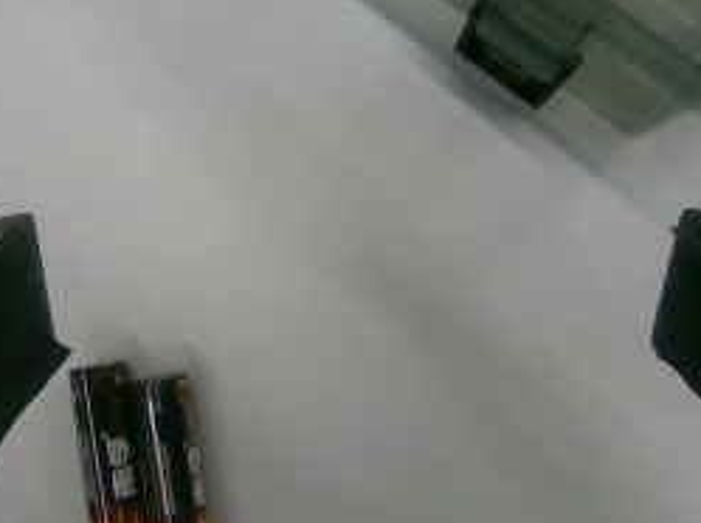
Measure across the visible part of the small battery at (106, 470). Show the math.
Physical size: about 1.3 cm
Opposite edges: (82, 474), (138, 466)
Apparent size = sqrt((138 - 82)^2 + (474 - 466)^2) = 57 px
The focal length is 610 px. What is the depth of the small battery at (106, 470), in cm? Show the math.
Depth = focal length * physical size / apparent size = 610 * 1.3 / 57 = 13.9 cm
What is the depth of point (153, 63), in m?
0.167
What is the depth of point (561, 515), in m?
0.150
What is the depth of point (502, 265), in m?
0.156
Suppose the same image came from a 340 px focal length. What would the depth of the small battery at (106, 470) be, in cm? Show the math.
Depth = focal length * physical size / apparent size = 340 * 1.3 / 57 = 7.8 cm
